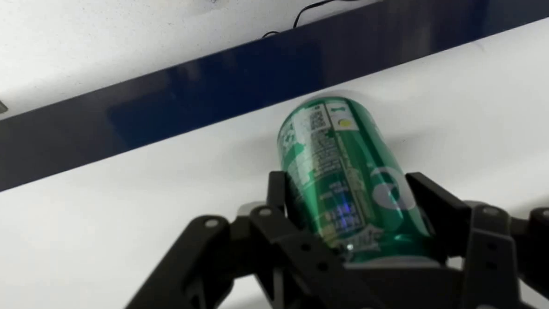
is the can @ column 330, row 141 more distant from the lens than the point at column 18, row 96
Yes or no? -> No.
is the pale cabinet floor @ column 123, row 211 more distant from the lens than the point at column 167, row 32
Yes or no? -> No.
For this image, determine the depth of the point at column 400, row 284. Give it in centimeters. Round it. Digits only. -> 9
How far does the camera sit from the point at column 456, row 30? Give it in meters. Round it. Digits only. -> 0.20
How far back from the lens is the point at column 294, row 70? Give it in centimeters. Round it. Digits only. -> 21
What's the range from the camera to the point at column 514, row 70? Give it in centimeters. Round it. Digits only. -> 20
